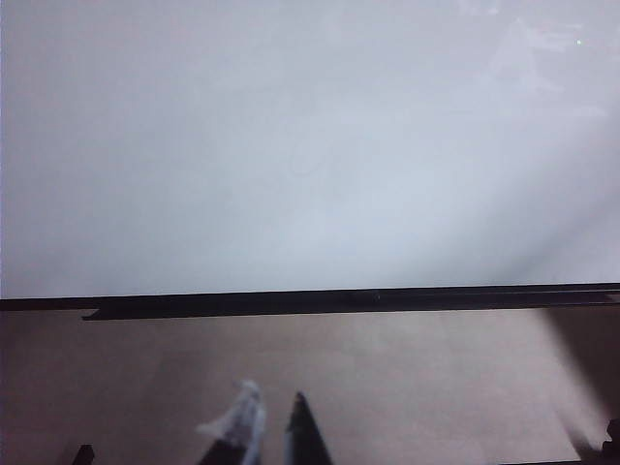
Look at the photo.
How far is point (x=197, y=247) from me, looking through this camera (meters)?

0.500 meters

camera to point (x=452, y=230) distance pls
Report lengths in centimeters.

49.3 centimeters

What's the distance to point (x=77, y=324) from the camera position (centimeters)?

94.4 centimeters

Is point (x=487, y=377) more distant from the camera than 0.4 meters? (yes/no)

yes

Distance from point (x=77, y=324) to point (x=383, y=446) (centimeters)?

67.4 centimeters

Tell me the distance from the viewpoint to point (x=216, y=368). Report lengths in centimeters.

86.3 centimeters

